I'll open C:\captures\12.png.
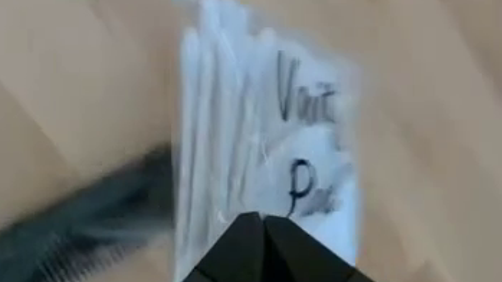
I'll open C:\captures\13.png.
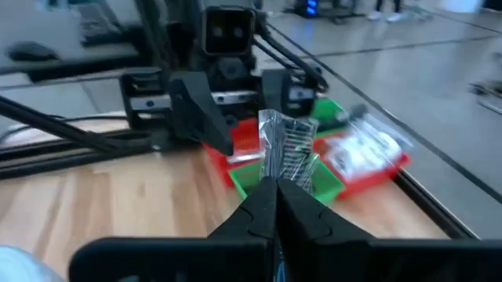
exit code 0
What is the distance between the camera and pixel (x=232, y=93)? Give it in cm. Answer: 23.2 cm
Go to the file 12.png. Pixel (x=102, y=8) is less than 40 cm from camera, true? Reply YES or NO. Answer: YES
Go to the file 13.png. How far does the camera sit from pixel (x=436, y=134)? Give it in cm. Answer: 209.9 cm
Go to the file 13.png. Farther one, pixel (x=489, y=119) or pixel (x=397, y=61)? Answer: Pixel (x=397, y=61)
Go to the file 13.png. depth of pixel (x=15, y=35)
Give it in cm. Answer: 81.1 cm
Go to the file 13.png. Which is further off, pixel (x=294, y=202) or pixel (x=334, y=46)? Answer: Pixel (x=334, y=46)
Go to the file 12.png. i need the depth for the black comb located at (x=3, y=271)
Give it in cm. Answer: 14.9 cm
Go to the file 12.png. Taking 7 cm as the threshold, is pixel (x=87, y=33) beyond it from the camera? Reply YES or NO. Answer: YES
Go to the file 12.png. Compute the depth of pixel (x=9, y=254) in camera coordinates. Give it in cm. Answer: 14.9 cm
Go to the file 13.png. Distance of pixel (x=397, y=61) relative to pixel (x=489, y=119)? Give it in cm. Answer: 138.1 cm
